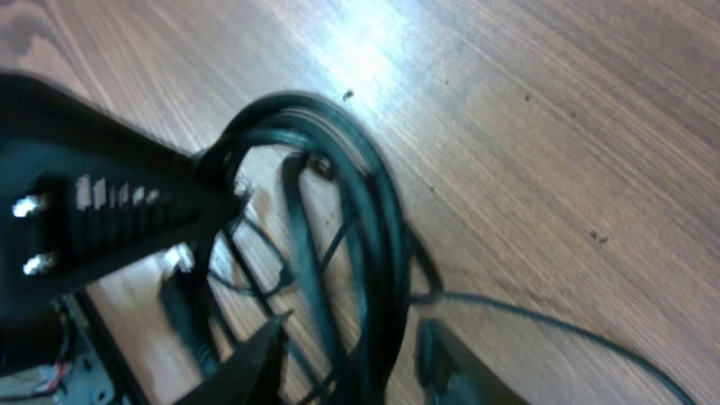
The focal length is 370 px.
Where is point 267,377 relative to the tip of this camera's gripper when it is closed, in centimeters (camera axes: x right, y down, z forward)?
(-1.9, 0.2, -1.8)

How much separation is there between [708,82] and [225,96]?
394mm

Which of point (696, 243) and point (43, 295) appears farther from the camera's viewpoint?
point (696, 243)

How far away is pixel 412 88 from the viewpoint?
1.023 ft

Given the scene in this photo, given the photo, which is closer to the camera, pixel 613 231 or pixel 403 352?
pixel 613 231

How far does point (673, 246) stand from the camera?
0.815 ft

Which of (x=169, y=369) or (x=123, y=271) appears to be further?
(x=123, y=271)

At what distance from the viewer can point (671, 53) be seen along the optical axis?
258 mm

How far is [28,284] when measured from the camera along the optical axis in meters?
0.11

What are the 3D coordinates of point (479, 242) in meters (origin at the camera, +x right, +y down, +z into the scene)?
(0.097, 0.032, 0.286)

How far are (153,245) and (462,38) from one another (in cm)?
28.0

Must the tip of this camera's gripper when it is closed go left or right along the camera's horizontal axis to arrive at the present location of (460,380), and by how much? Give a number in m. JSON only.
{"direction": "right", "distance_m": 0.019}

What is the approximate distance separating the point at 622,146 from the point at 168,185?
0.964 feet

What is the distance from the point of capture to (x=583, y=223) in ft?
0.87

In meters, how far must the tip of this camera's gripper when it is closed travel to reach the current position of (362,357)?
0.04

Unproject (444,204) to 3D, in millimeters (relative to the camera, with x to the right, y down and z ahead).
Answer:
(72, 2, 296)

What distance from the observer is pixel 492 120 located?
29.0 cm

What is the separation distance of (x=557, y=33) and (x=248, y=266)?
12.93 inches

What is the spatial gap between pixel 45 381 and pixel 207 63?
346mm

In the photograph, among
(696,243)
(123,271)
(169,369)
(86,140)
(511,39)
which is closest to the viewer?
(86,140)

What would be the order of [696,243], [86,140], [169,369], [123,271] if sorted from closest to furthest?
[86,140]
[696,243]
[169,369]
[123,271]

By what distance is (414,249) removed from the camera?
0.30 metres

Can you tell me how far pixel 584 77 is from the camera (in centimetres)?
27.3

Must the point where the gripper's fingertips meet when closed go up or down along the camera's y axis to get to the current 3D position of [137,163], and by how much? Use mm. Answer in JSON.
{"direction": "up", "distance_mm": 47}

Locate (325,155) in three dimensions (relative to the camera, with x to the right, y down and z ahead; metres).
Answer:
(-0.010, -0.014, 0.115)

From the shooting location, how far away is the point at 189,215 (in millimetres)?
135
